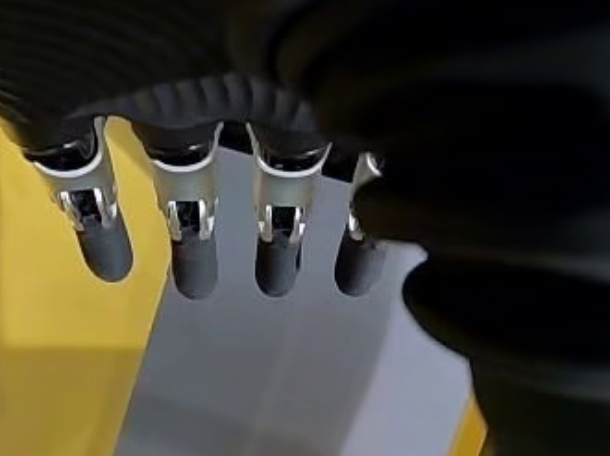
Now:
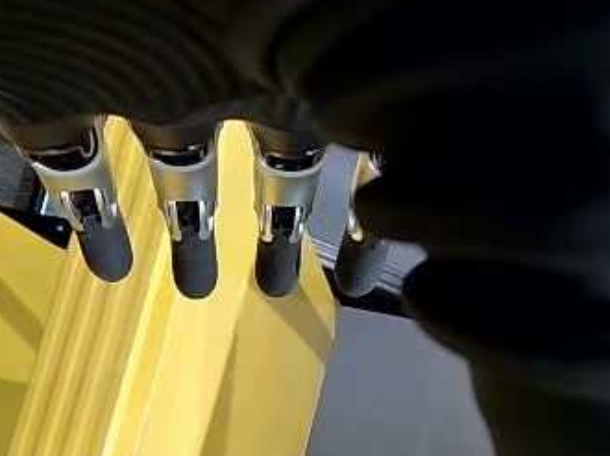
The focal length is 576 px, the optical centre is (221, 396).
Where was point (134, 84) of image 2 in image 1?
on the gripper
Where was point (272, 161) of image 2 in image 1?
on the gripper
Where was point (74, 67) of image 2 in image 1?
on the gripper
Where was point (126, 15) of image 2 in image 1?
on the gripper
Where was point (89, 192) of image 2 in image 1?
on the gripper
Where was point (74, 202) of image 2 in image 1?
on the gripper
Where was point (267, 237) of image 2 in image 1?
on the gripper
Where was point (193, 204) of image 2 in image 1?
on the gripper
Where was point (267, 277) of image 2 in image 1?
on the gripper
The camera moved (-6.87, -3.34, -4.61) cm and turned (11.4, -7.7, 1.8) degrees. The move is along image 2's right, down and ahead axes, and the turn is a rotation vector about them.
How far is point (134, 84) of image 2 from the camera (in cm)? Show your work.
Match in image 1: it moves with the camera, so can't triangulate
Depth by eye ≈ 8.0 cm
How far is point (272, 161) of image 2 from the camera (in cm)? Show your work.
Match in image 1: it moves with the camera, so can't triangulate
Depth by eye ≈ 13.8 cm
